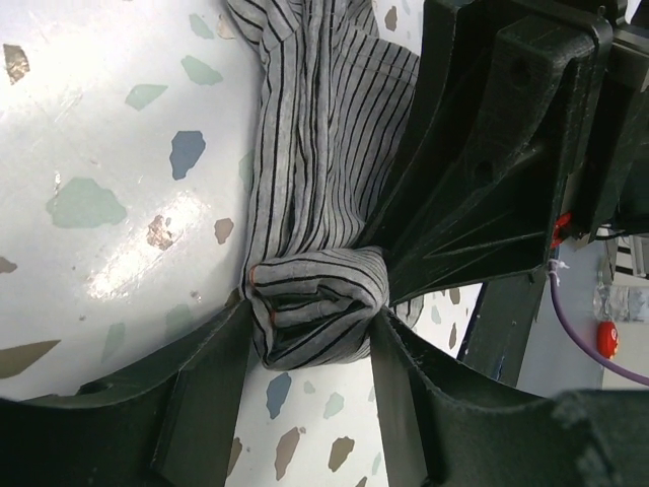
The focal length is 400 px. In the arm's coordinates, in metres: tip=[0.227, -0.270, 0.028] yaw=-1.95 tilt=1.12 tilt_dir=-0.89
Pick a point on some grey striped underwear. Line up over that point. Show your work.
Grey striped underwear: at (339, 85)
Going straight down, the gripper lands at: (309, 311)
Offset right in the picture ≈ 0.029 m
Offset up in the picture ≈ 0.101 m
Picture right, in the arm's axes = (cos(yaw), sin(yaw)) = (cos(-1.95), sin(-1.95)) = (-0.370, -0.929)
Picture up, in the arm's axes = (-sin(yaw), cos(yaw)) = (0.929, -0.370)
Move = offset right × picture right + offset up × picture up = 0.029 × (-0.370, -0.929) + 0.101 × (0.929, -0.370) = (0.083, -0.064) m
Target = tip + move = (0.227, -0.270) + (0.083, -0.064) = (0.310, -0.334) m
Distance to move = √(0.083² + (-0.064)²) = 0.105 m
Lined up to begin with (within 0.02 m)? 0.105 ≥ 0.02, so no
